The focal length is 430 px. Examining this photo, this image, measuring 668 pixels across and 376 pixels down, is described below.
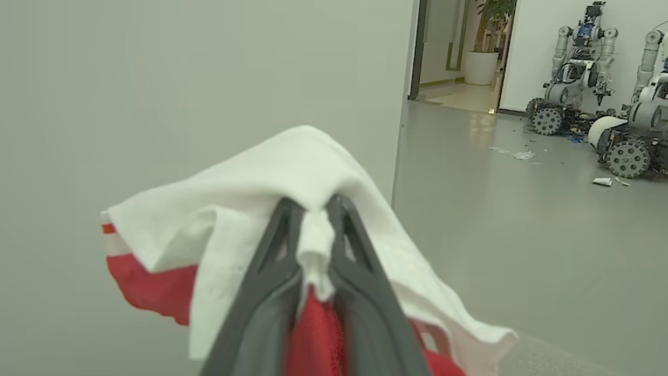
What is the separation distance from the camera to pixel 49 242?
17.87 inches

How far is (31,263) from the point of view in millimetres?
443

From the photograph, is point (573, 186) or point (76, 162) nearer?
point (76, 162)

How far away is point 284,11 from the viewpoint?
65.0cm

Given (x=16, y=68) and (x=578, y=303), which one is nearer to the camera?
(x=16, y=68)

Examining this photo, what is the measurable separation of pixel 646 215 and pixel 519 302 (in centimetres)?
121.1

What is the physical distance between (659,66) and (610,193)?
4.452ft

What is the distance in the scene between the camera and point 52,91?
1.379 ft

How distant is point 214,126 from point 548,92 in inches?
141.04

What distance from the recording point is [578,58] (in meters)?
3.46

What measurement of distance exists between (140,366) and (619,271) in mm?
1676

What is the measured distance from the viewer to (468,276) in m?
1.46

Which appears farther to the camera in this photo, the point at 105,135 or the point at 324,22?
the point at 324,22

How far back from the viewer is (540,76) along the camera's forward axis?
12.059ft

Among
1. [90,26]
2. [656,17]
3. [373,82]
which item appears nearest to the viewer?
[90,26]

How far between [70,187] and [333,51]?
48.9 centimetres

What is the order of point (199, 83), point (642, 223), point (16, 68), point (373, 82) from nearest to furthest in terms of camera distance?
point (16, 68), point (199, 83), point (373, 82), point (642, 223)

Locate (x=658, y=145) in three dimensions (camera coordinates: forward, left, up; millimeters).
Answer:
(2642, -1921, 253)

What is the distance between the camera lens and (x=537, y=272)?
1562 millimetres

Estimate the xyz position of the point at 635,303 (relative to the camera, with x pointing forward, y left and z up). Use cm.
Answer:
(143.7, -97.0, -37.4)

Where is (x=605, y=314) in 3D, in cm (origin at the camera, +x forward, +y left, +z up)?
(136.4, -83.0, -38.8)

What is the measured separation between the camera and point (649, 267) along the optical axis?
166.7 cm

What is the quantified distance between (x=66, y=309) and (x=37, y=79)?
270 millimetres
